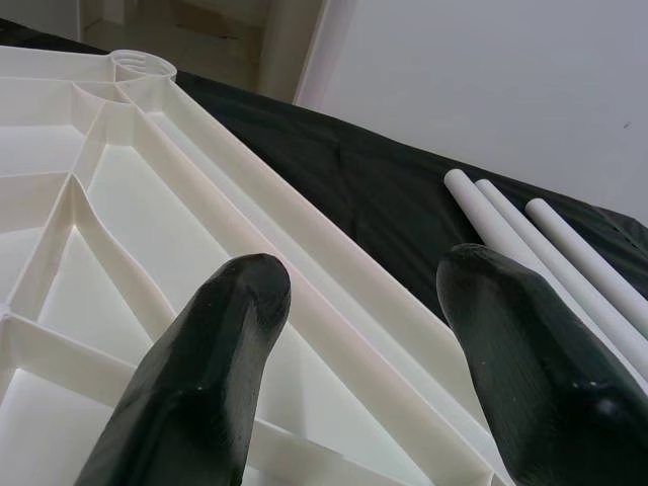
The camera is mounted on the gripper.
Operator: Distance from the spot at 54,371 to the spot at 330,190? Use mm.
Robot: Roughly 237 mm in a straight line.
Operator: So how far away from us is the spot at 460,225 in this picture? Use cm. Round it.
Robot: Depth: 37 cm.
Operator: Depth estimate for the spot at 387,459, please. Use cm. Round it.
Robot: Close to 16 cm.
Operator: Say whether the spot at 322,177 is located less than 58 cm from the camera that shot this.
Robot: yes
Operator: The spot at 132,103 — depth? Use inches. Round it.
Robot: Depth: 10 in.
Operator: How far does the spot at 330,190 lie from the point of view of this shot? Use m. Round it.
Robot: 0.33 m or so.
